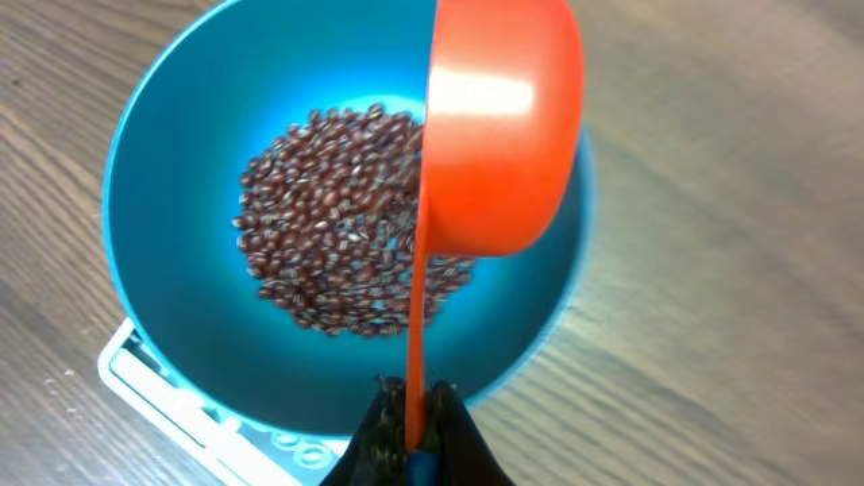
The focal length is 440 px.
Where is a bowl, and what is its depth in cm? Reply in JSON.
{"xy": [150, 162], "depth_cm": 16.3}
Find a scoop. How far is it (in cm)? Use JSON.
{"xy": [500, 135], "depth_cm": 9.1}
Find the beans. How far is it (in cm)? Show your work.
Location: (339, 230)
Endpoints: (315, 329), (332, 108)
Size in the image = √((332 − 315)² + (329 − 108)²) = 222 px
True size ≈ 10.6 cm
Depth = focal length × true size / size in the image = 440 × 10.6 / 222 = 21.0 cm
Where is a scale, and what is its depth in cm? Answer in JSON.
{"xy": [150, 378], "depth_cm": 22.0}
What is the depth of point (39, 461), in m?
0.229
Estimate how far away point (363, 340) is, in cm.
20.0
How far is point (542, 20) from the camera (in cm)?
9.2
